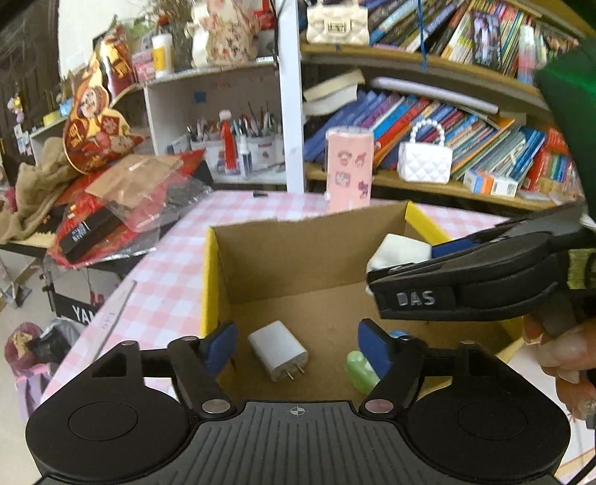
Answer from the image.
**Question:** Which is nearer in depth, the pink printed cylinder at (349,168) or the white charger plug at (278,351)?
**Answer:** white charger plug

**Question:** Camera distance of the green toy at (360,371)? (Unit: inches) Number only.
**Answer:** 9.0

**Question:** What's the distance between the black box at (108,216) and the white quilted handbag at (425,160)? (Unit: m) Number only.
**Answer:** 0.666

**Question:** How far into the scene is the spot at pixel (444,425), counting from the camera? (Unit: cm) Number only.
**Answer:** 4.9

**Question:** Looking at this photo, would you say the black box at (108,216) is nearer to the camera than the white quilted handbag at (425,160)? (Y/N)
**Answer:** Y

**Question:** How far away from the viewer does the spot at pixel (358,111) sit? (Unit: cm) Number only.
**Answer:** 56.0

